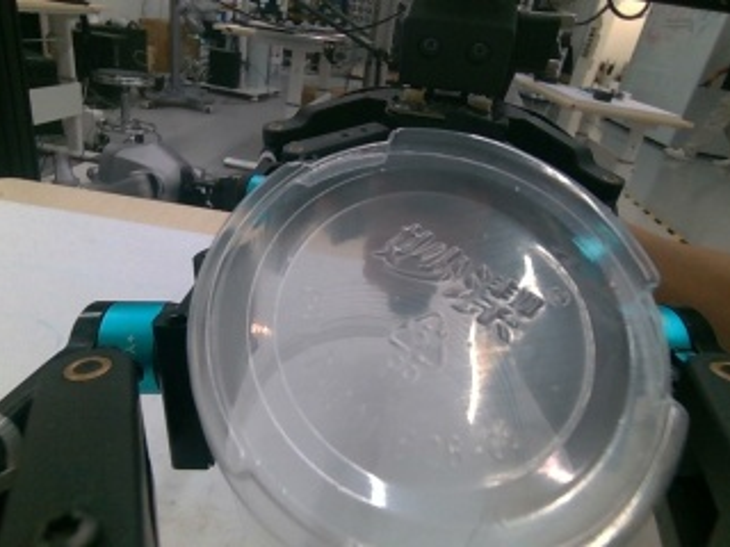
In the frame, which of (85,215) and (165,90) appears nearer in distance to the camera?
(85,215)

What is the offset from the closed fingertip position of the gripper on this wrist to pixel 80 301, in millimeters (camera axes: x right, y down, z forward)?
(-228, 15, 265)

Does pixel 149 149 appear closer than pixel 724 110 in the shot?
Yes

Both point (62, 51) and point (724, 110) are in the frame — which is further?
point (724, 110)

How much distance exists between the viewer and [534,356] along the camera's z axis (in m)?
0.073

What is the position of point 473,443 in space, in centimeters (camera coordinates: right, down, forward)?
(1.5, 2.4, 7.0)

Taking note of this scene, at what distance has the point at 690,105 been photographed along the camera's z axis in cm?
463.3

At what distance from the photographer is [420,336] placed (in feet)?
0.249

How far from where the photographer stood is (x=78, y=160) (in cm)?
229.9

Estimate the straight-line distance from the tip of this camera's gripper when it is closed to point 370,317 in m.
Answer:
0.037

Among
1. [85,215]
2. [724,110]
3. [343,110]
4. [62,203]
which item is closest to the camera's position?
[343,110]

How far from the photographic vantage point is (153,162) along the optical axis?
6.227 ft

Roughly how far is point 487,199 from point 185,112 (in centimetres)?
417.3

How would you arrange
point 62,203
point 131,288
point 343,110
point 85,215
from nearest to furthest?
point 343,110 → point 131,288 → point 85,215 → point 62,203

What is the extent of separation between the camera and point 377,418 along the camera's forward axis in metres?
0.071

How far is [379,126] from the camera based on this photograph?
0.656ft

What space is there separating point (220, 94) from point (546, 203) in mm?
5025

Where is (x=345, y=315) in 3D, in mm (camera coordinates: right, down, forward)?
(-3, 7, 77)

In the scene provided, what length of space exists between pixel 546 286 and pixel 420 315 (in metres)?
0.020

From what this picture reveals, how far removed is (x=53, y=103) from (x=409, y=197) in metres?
2.746

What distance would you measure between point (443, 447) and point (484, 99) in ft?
0.554

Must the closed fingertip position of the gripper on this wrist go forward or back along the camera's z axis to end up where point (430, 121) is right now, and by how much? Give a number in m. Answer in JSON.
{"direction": "forward", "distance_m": 0.087}

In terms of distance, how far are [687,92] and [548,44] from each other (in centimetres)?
523.2

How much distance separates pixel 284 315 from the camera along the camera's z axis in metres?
0.075

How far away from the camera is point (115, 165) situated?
6.247ft

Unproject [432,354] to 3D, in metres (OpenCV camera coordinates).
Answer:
(0.010, 0.012, 0.075)

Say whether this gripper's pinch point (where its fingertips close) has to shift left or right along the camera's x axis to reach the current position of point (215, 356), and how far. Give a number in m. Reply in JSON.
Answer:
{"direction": "left", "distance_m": 0.025}
